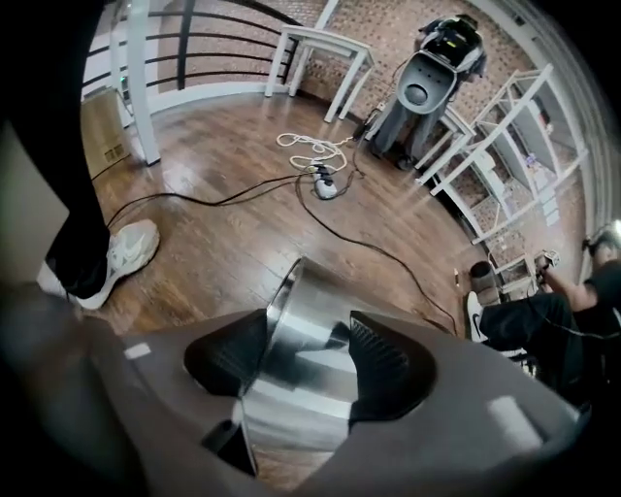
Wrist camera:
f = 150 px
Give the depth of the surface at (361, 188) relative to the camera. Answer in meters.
0.651 meters.
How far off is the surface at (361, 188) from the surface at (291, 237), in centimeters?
45.9 centimeters.
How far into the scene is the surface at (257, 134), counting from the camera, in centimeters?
60.1 centimeters.
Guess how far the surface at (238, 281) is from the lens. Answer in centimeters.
30.1 centimeters.
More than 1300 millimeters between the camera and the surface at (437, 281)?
No.
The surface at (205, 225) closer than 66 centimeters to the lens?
Yes.
